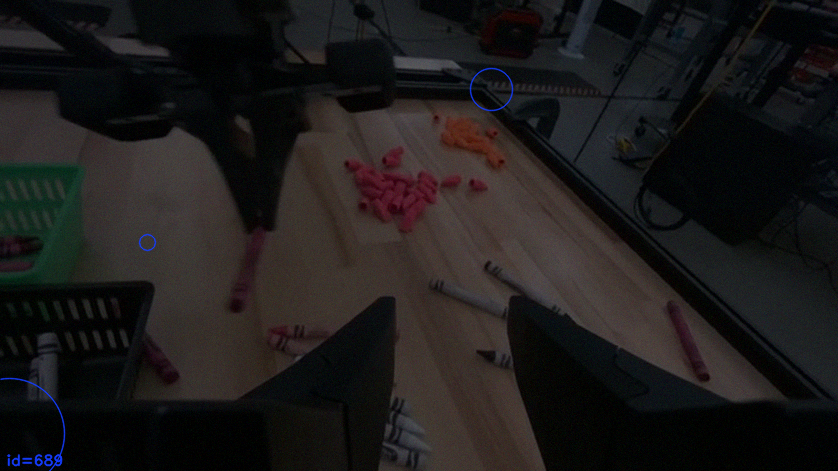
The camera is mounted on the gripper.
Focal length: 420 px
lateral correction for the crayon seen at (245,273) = left
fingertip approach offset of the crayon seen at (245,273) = 20.2 cm
